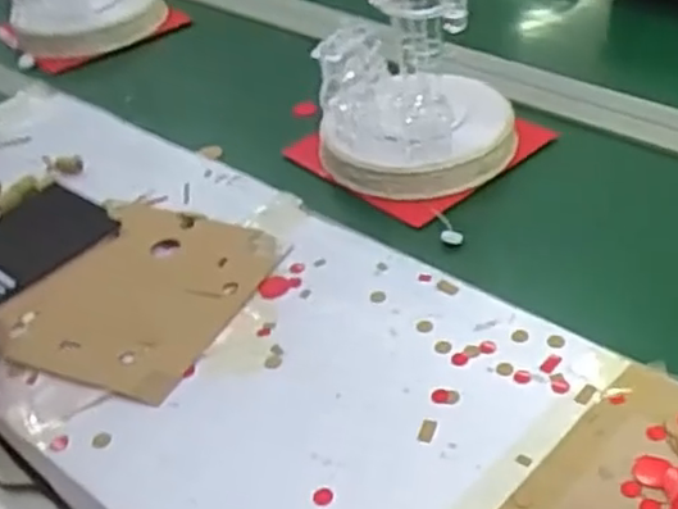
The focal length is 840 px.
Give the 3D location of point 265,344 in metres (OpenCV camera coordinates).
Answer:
(-0.059, 0.077, 0.716)

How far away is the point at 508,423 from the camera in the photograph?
0.60 m

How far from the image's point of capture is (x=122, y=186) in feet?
3.08

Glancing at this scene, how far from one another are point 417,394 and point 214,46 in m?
0.88

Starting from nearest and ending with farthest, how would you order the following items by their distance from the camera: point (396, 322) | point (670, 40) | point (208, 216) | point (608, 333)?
point (396, 322), point (608, 333), point (208, 216), point (670, 40)

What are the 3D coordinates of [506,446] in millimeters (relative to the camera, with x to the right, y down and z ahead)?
(122, 139, 585)

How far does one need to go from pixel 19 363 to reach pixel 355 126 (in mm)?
384

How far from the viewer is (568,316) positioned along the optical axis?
786 mm

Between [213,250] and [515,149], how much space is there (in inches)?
13.14

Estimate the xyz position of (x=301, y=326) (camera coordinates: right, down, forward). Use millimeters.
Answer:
(-30, 63, 725)

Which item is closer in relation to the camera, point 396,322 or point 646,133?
point 396,322

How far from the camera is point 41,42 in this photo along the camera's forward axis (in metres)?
1.26

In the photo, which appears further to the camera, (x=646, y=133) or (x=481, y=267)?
(x=646, y=133)

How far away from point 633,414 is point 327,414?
0.23m

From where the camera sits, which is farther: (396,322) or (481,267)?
(481,267)

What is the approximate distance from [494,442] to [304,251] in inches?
11.62

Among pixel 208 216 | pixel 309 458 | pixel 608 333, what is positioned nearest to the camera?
pixel 309 458

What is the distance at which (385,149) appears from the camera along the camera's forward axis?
34.05 inches

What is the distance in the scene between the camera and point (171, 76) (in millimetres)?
1360

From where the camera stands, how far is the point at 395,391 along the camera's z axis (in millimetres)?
645

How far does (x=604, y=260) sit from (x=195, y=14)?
32.40 inches

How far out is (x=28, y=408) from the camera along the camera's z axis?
704 mm

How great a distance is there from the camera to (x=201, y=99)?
1.36 metres
